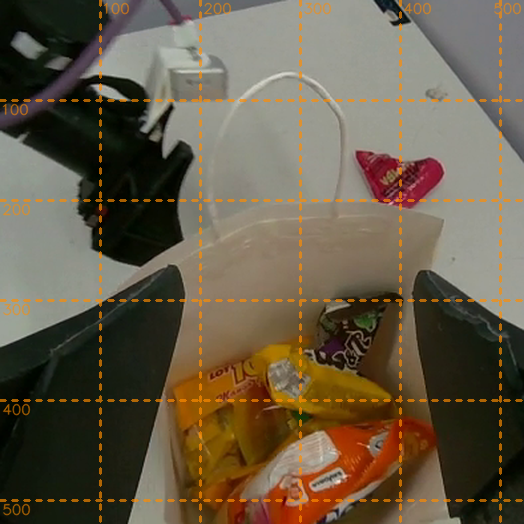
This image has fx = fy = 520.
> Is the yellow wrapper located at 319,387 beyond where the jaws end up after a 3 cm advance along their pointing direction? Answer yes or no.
yes
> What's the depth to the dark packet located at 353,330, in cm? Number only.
41.7
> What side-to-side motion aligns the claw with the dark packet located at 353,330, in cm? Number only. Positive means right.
3.2
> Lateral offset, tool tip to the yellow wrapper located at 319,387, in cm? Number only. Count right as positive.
0.6
